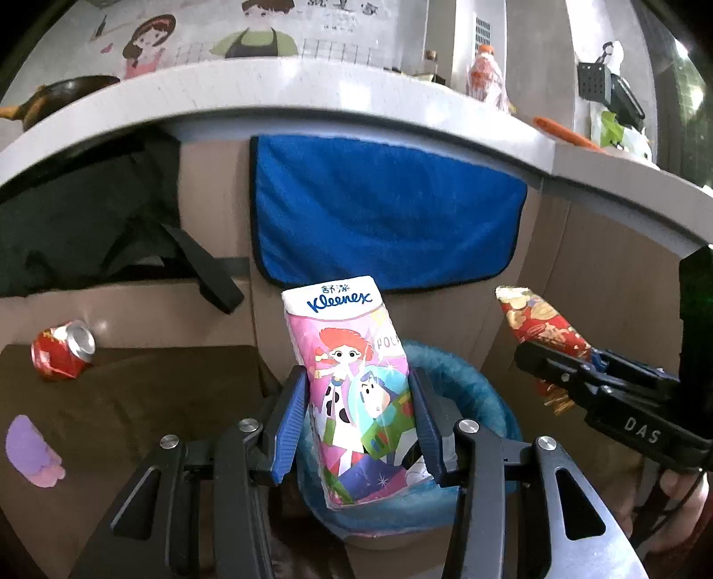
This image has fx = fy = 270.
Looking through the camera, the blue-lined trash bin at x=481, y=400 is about 11.6 inches away.
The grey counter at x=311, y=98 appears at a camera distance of 7.8 inches.
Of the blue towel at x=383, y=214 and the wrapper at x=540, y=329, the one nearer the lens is the wrapper.
